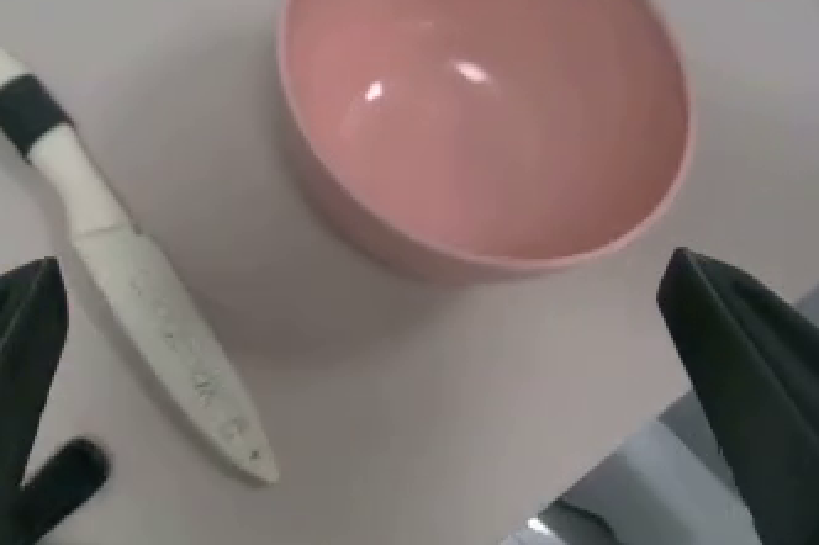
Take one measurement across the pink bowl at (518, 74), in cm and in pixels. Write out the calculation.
True size ≈ 13.8 cm
Edges: (299, 125), (672, 39)
Size in pixels = √((672 − 299)² + (125 − 39)²) = 383 px
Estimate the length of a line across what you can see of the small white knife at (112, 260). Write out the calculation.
True size ≈ 2.4 cm
Edges: (91, 274), (147, 238)
Size in pixels = √((147 − 91)² + (274 − 238)²) = 67 px
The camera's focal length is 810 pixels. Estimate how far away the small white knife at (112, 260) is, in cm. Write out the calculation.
Depth = focal length × true size ÷ size in pixels = 810 × 2.4 ÷ 67 = 29.0 cm
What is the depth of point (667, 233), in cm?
35.8
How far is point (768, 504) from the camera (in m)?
0.098
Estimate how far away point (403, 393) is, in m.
0.307
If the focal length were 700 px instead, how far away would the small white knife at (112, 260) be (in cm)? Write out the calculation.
Depth = focal length × true size ÷ size in pixels = 700 × 2.4 ÷ 67 = 25.1 cm
